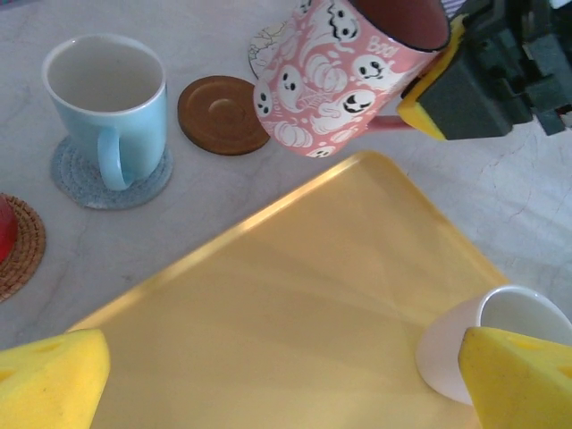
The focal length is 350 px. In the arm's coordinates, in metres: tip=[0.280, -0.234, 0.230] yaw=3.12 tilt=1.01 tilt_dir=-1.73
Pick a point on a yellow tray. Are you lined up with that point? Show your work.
Yellow tray: at (287, 325)
Going straight down, the gripper lands at: (224, 398)
Offset right in the picture ≈ 0.050 m
Offset up in the picture ≈ 0.057 m
Picture right, in the arm's axes = (cos(yaw), sin(yaw)) = (cos(3.12), sin(3.12)) = (-1.000, 0.022)
Picture up, in the arm's axes = (-sin(yaw), cos(yaw)) = (-0.022, -1.000)
Move = offset right × picture right + offset up × picture up = 0.050 × (-1.000, 0.022) + 0.057 × (-0.022, -1.000) = (-0.051, -0.056) m
Goal = tip + move = (0.280, -0.234) + (-0.051, -0.056) = (0.229, -0.290) m
Length of the move = √((-0.051)² + (-0.056)²) = 0.076 m
Lined up (within 0.02 m)? 0.076 ≥ 0.02, so no
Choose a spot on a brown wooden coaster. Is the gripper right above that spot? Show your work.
Brown wooden coaster: at (219, 121)
Going straight down, the gripper lands at: (224, 398)
Offset right in the picture ≈ -0.028 m
Offset up in the picture ≈ 0.269 m
Picture right, in the arm's axes = (cos(yaw), sin(yaw)) = (cos(3.12), sin(3.12)) = (-1.000, 0.022)
Picture up, in the arm's axes = (-sin(yaw), cos(yaw)) = (-0.022, -1.000)
Move = offset right × picture right + offset up × picture up = -0.028 × (-1.000, 0.022) + 0.269 × (-0.022, -1.000) = (0.022, -0.270) m
Goal = tip + move = (0.280, -0.234) + (0.022, -0.270) = (0.302, -0.504) m
Length of the move = √(0.022² + (-0.270)²) = 0.271 m
Lined up (within 0.02 m)? 0.271 ≥ 0.02, so no
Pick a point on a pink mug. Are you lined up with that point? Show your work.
Pink mug: at (349, 55)
Going straight down, the gripper lands at: (224, 398)
Offset right in the picture ≈ 0.041 m
Offset up in the picture ≈ 0.156 m
Picture right, in the arm's axes = (cos(yaw), sin(yaw)) = (cos(3.12), sin(3.12)) = (-1.000, 0.022)
Picture up, in the arm's axes = (-sin(yaw), cos(yaw)) = (-0.022, -1.000)
Move = offset right × picture right + offset up × picture up = 0.041 × (-1.000, 0.022) + 0.156 × (-0.022, -1.000) = (-0.044, -0.155) m
Goal = tip + move = (0.280, -0.234) + (-0.044, -0.155) = (0.236, -0.389) m
Length of the move = √((-0.044)² + (-0.155)²) = 0.161 m
Lined up (within 0.02 m)? 0.161 ≥ 0.02, so no
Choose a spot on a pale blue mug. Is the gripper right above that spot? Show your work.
Pale blue mug: at (104, 79)
Going straight down, the gripper lands at: (224, 398)
Offset right in the picture ≈ -0.125 m
Offset up in the picture ≈ 0.229 m
Picture right, in the arm's axes = (cos(yaw), sin(yaw)) = (cos(3.12), sin(3.12)) = (-1.000, 0.022)
Picture up, in the arm's axes = (-sin(yaw), cos(yaw)) = (-0.022, -1.000)
Move = offset right × picture right + offset up × picture up = -0.125 × (-1.000, 0.022) + 0.229 × (-0.022, -1.000) = (0.120, -0.232) m
Goal = tip + move = (0.280, -0.234) + (0.120, -0.232) = (0.400, -0.466) m
Length of the move = √(0.120² + (-0.232)²) = 0.261 m
Lined up (within 0.02 m)? 0.261 ≥ 0.02, so no
